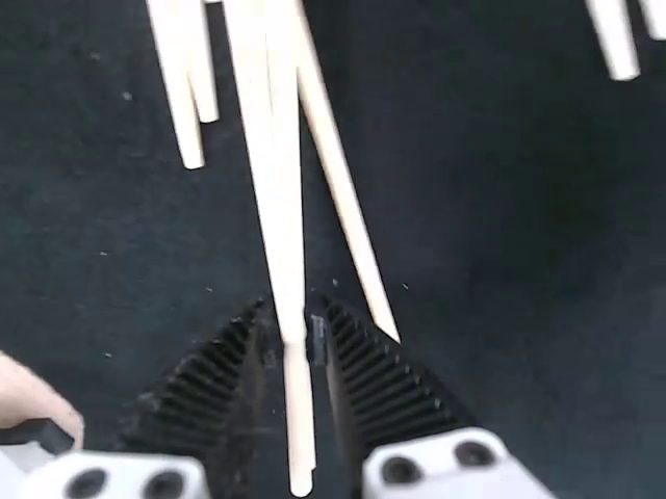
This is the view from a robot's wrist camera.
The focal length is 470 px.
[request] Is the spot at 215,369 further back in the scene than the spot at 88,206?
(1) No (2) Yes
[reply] 1
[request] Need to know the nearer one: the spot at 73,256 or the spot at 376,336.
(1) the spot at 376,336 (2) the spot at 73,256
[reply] 1
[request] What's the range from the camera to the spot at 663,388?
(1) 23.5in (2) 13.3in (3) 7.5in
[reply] 3
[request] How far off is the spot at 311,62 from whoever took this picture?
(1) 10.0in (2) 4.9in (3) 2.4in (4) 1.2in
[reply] 2
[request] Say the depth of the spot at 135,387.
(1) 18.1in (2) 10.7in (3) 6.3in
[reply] 3
